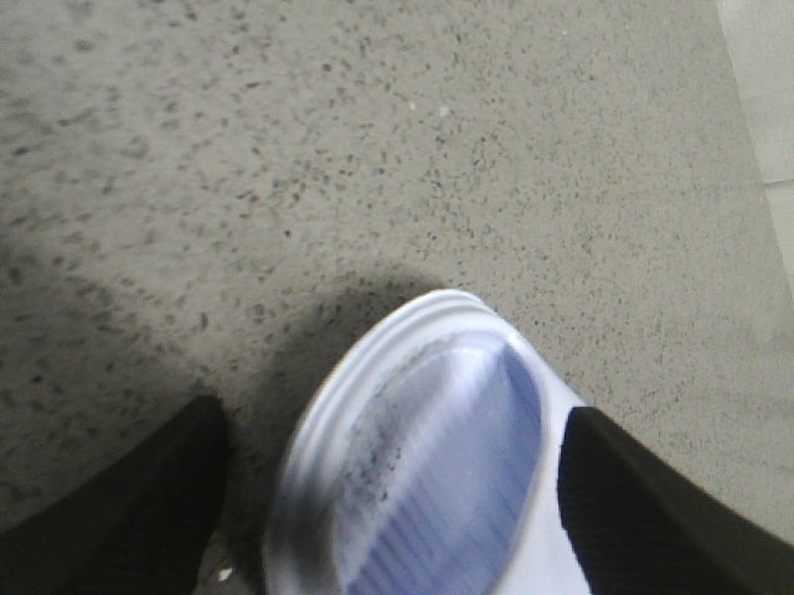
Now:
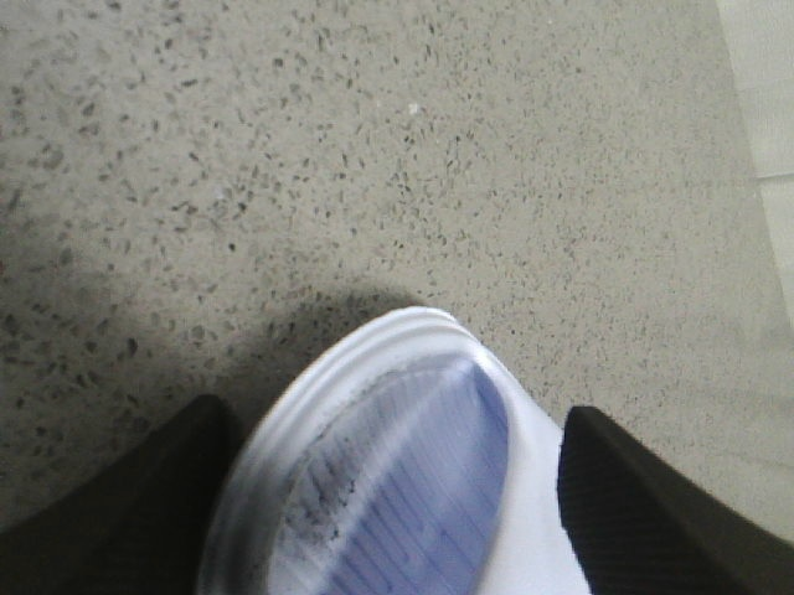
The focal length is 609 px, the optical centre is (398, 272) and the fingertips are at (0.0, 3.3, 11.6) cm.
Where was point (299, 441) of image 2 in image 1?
[349, 415]
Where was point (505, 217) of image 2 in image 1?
[527, 214]
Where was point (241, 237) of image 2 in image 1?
[295, 224]
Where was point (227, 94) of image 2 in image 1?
[284, 96]
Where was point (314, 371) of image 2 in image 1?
[358, 351]
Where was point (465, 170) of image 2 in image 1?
[490, 168]
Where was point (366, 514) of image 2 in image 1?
[411, 484]
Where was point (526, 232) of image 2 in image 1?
[546, 228]
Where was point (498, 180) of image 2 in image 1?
[520, 178]
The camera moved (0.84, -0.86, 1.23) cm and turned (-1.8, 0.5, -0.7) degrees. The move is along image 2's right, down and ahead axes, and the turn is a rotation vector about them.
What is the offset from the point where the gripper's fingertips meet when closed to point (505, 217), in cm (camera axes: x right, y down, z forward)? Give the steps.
Match in image 1: (527, 214)
Lens distortion: small
With the camera's turn undone = (527, 214) rotated by (1.8, -0.5, 0.7) degrees = (523, 196)
Shift in y = 196 - 217 = -21 px
Pixels from centre = 196 - 272 = -76 px
Depth = (focal length * move down - pixels from centre * move ahead) / shift = (609 * (-0.86) - (-76) * 1.23) / (-21) = (-523.74 - (-93.48)) / (-21) = -430.26 / (-21) = 20.5 cm
Right of the camera = (x - centre x) * depth / focal length = (505 - 398) * 20.5 / 609 = 3.6 cm
Down from the camera = (y - centre y) * depth / focal length = (217 - 272) * 20.5 / 609 = -1.9 cm
Offset = (right, down, depth) - fingertips = (3.6, -1.9, 20.5) - (0.0, 3.3, 11.6) = (3.6, -5.2, 8.9) cm
Between the fingers? no
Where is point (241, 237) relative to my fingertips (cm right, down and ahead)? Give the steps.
Match in image 1: (295, 224)
Lens distortion: small
With the camera's turn undone = (295, 224) rotated by (1.8, -0.5, 0.7) degrees = (290, 203)
Shift in x = 290 - 241 = 49 px
Pixels from centre = 290 - 398 = -108 px
Depth = (focal length * move right - pixels from centre * move ahead) / shift = (609 * 0.84 - (-108) * 1.23) / 49 = (511.56 - (-132.84)) / 49 = 644.4 / 49 = 13.2 cm
Right of the camera = (x - centre x) * depth / focal length = (241 - 398) * 13.2 / 609 = -3.4 cm
Down from the camera = (y - centre y) * depth / focal length = (237 - 272) * 13.2 / 609 = -0.8 cm
Offset = (right, down, depth) - fingertips = (-3.4, -0.8, 13.2) - (0.0, 3.3, 11.6) = (-3.4, -4.1, 1.6) cm
Between the fingers? no
